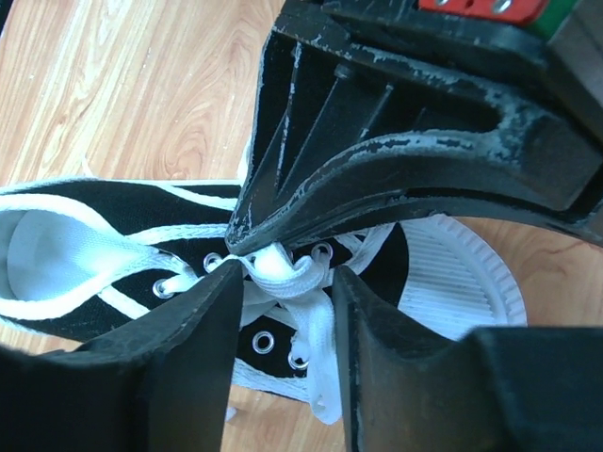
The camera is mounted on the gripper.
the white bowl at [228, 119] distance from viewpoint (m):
White bowl not visible
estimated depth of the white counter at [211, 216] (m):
White counter not visible
measured depth of the top eyelets at [262, 341] (m):
0.154
